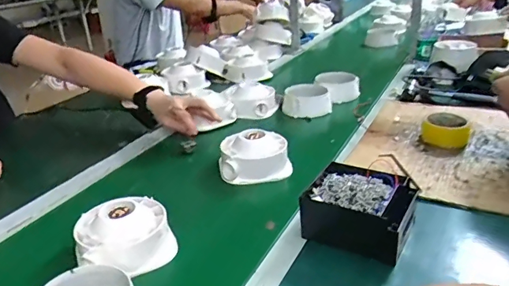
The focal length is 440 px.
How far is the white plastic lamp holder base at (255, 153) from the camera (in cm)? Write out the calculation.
Endpoints: (218, 163), (291, 163)
Physical size ~ 14.1 cm
Apparent size = 291 - 218 = 73 px
Depth = focal length * physical size / apparent size = 440 * 14.1 / 73 = 85.0 cm
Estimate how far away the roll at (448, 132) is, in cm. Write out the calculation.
Endpoints: (420, 130), (471, 130)
Physical size ~ 10.4 cm
Apparent size = 471 - 420 = 51 px
Depth = focal length * physical size / apparent size = 440 * 10.4 / 51 = 89.7 cm
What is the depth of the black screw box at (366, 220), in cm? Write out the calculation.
Endpoints: (305, 189), (413, 223)
Physical size ~ 16.6 cm
Apparent size = sqrt((413 - 305)**2 + (223 - 189)**2) = 113 px
Depth = focal length * physical size / apparent size = 440 * 16.6 / 113 = 64.6 cm
